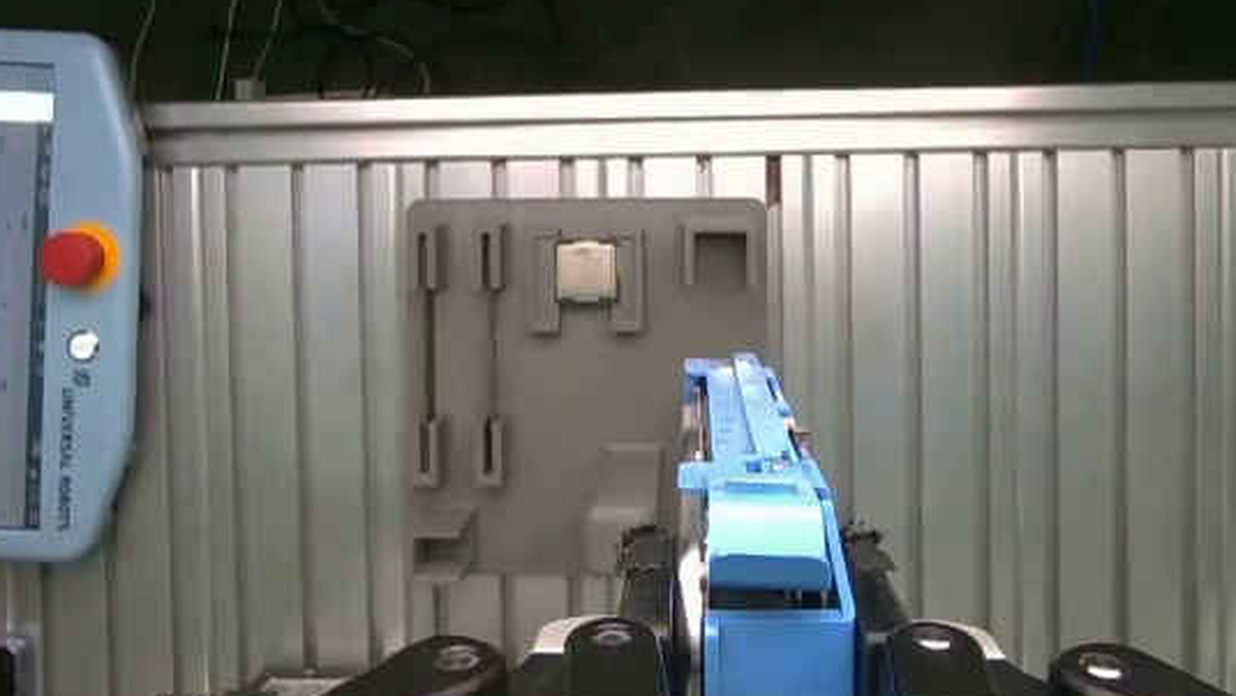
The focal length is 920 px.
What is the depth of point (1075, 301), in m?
0.527
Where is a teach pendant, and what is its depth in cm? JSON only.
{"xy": [3, 304], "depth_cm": 50.4}
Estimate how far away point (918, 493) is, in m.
0.530
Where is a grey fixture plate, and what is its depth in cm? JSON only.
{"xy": [585, 375], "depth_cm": 52.5}
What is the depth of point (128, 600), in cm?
54.0
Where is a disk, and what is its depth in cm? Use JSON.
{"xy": [749, 470], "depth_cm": 15.9}
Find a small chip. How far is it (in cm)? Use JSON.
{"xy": [585, 269], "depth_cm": 51.2}
